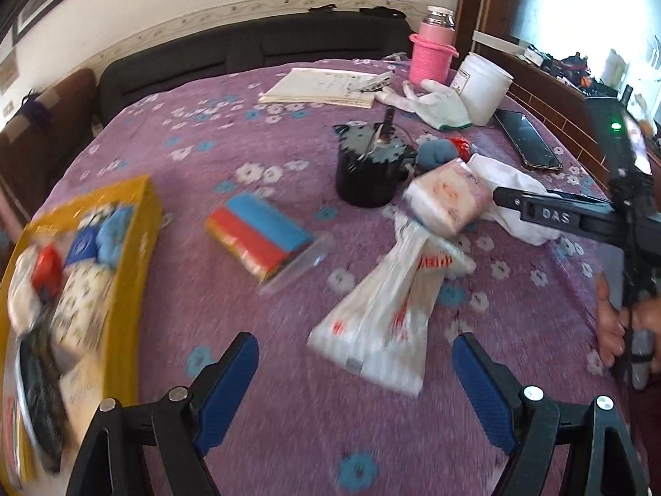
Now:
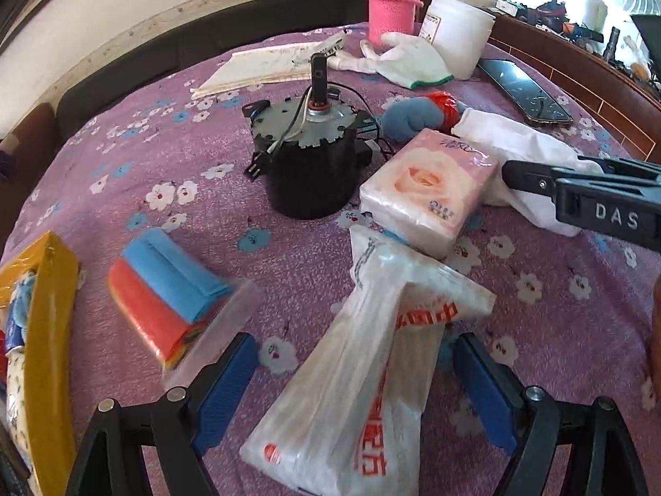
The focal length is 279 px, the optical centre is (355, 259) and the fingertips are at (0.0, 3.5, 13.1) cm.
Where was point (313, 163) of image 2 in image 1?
[375, 173]
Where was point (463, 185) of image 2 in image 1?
[468, 202]
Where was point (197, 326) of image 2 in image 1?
[292, 255]
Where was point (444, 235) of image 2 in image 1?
[451, 229]
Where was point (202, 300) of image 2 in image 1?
[298, 240]
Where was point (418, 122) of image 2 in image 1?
[441, 157]
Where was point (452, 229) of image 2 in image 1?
[456, 228]
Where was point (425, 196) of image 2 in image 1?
[447, 203]
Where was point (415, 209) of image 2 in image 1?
[440, 209]
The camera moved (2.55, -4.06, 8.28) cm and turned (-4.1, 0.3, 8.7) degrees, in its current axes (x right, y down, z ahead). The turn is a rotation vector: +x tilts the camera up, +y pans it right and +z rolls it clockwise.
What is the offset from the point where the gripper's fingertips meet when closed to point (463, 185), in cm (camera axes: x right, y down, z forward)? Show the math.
In image 1: (468, 202)
Lens distortion: too large to triangulate
Depth by eye ≈ 13.8 cm
Right of the camera ≈ 5.8 cm
Down from the camera ≈ -4.0 cm
From the fingertips = (right, down, depth) - fingertips = (5.8, -4.0, 13.8) - (0.0, 3.5, 13.1) = (5.8, -7.5, 0.7) cm
Would the fingertips close on that exact spot? no
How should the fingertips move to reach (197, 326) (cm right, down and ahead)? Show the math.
In image 1: (292, 255)
Lens distortion: too large to triangulate
Depth by eye ≈ 11.1 cm
Right of the camera ≈ -7.3 cm
Down from the camera ≈ 3.1 cm
From the fingertips = (right, down, depth) - fingertips = (-7.3, 3.1, 11.1) - (0.0, 3.5, 13.1) = (-7.3, -0.4, -2.0) cm
Would the fingertips close on that exact spot? no
